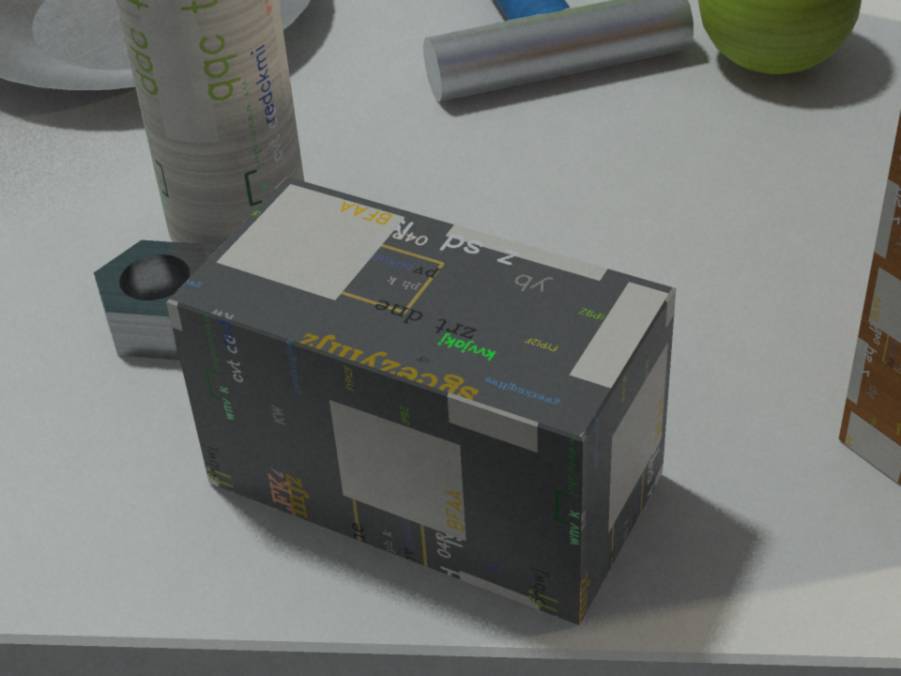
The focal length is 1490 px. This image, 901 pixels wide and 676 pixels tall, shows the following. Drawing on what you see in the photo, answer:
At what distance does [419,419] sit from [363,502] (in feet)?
0.162

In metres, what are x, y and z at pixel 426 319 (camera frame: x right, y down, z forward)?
(-0.007, -0.005, 0.406)

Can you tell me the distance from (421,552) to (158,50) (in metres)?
0.185

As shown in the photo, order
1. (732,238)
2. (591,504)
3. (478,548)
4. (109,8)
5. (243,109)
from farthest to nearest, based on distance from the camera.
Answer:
(109,8) → (732,238) → (243,109) → (478,548) → (591,504)

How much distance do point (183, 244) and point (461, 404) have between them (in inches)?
7.04

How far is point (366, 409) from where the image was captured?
0.405 m

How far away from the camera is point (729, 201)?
0.562 meters

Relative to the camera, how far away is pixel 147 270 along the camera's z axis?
52.6 cm

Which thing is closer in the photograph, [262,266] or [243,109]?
[262,266]

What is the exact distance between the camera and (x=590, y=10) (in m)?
0.617

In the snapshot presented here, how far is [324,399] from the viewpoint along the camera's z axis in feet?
1.350

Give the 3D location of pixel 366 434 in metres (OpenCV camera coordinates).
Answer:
(-0.023, 0.027, 0.413)

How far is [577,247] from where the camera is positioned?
547mm

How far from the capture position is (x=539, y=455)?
0.383 m

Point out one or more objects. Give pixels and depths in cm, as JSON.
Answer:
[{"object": "box", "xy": [430, 390], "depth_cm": 38.7}]

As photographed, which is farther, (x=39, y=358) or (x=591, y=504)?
(x=39, y=358)

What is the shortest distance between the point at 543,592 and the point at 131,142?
28.8 cm

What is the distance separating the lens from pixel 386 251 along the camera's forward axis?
428 mm
